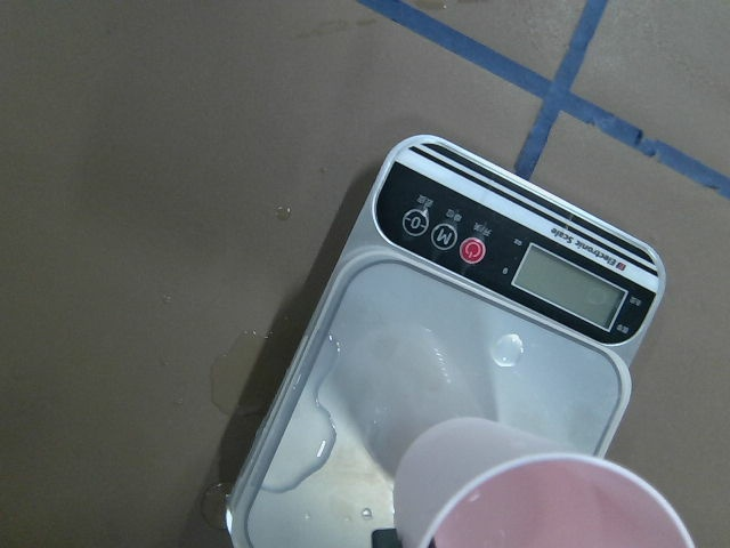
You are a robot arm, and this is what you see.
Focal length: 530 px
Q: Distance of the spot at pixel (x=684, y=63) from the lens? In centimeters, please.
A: About 26.3 cm.
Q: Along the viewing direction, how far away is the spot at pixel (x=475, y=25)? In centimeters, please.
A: About 25.0 cm.
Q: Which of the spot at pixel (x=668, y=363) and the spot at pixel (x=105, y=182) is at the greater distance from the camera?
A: The spot at pixel (x=668, y=363).
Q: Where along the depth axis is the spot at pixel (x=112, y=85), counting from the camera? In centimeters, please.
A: About 23.3 cm.
